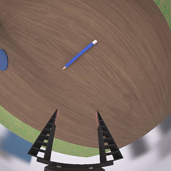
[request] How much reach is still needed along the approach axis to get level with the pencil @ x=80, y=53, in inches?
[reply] 4.8in
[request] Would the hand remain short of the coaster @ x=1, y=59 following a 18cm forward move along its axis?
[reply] nope
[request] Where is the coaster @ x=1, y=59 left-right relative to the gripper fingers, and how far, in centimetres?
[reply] 31.0cm left
